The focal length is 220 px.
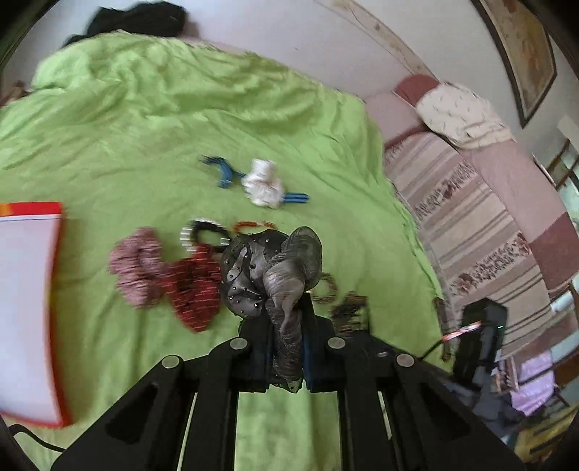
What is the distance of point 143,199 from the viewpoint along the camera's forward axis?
0.268 m

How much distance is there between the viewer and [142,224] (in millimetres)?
248

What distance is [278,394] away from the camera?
208 millimetres

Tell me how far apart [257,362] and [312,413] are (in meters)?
0.209

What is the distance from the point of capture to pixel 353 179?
54.9cm

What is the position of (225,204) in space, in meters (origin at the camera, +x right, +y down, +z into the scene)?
(-0.100, -0.060, 0.345)

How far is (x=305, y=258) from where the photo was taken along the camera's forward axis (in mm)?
107

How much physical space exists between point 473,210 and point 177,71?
2.694ft

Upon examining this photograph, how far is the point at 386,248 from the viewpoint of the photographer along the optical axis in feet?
1.610

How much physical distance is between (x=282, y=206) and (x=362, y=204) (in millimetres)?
238

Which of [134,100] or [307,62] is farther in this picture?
[307,62]

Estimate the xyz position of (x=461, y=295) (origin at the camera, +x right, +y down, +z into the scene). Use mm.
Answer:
(446, 137, 431)

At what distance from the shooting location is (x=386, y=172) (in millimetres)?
683

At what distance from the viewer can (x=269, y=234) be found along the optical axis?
12.1 cm

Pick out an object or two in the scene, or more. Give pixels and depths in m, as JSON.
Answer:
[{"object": "green bedsheet", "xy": [145, 127], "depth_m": 0.343}]

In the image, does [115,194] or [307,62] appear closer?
[115,194]

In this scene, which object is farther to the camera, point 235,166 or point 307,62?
point 307,62

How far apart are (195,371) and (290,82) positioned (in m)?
0.635
